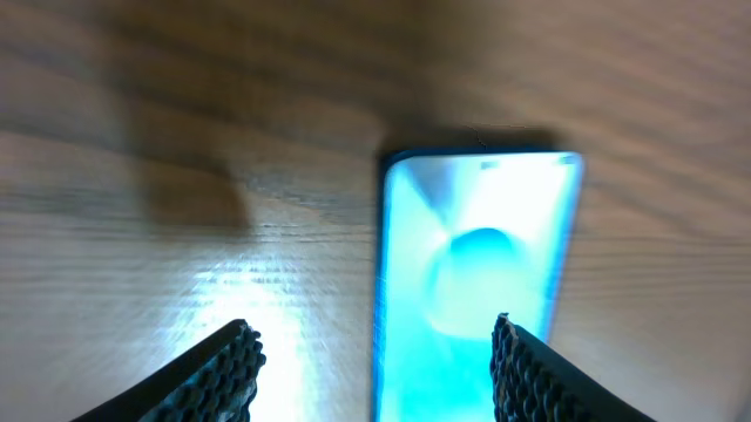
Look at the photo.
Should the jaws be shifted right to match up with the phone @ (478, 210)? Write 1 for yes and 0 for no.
1
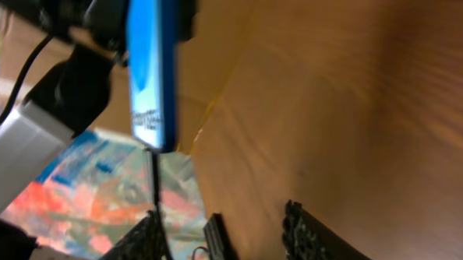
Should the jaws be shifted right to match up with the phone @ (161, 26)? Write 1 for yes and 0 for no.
0
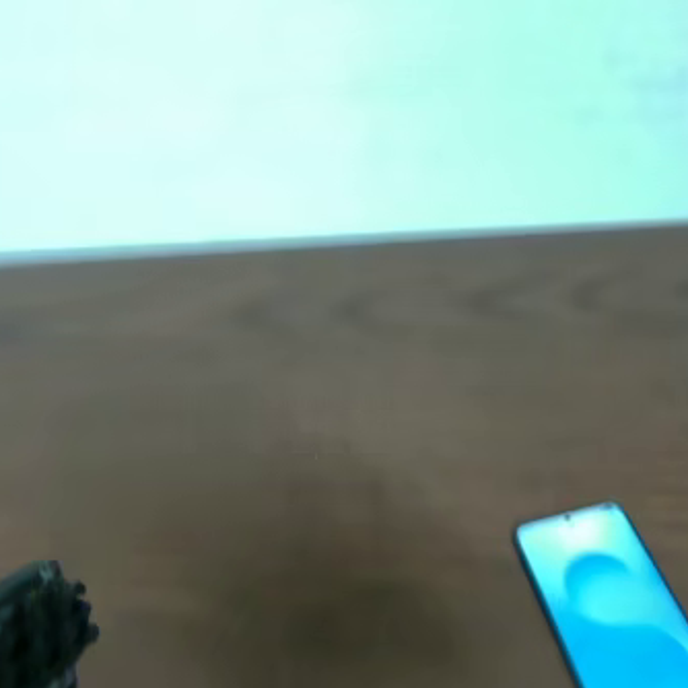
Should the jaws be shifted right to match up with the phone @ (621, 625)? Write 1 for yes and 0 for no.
1
